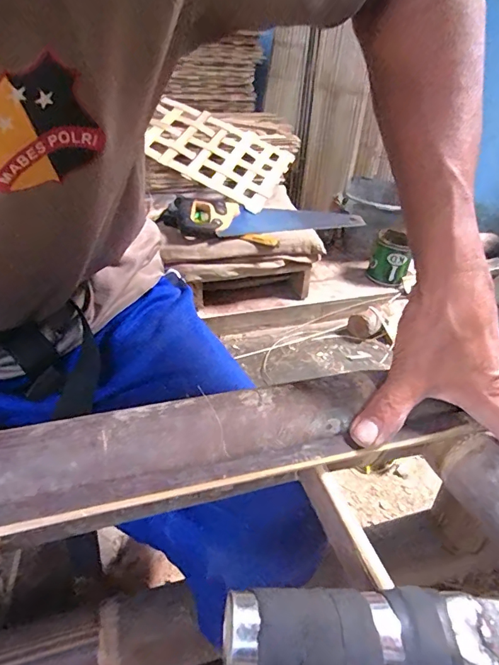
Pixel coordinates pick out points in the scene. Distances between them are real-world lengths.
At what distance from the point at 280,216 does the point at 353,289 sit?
26.2cm

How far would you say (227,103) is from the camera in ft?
4.03

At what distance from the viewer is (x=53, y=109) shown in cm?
19.0

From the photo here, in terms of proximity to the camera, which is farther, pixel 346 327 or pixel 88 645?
pixel 346 327

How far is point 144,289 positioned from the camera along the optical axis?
1.573ft

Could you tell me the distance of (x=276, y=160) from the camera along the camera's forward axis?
3.506ft

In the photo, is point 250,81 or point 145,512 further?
point 250,81

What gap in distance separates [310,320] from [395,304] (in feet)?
0.68

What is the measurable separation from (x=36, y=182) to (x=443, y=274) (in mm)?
236

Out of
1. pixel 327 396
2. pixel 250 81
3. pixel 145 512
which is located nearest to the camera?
pixel 145 512

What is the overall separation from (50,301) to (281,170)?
85.3cm

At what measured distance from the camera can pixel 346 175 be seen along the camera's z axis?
1.24m

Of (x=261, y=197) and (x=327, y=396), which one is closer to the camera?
(x=327, y=396)

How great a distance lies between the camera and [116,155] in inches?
8.93

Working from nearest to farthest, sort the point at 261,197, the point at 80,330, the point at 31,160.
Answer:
1. the point at 31,160
2. the point at 80,330
3. the point at 261,197

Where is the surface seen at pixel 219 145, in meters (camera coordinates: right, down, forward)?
(-0.070, -0.434, 1.045)

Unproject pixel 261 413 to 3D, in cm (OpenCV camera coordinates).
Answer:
(0.8, 5.3, 29.2)

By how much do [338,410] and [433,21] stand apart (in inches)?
9.77

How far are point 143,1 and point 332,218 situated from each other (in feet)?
3.06

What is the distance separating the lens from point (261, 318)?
995mm

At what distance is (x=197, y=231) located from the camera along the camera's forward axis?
0.89m

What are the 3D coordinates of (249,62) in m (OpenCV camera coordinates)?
(0.001, -0.715, 1.191)

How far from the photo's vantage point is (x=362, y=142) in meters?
1.29
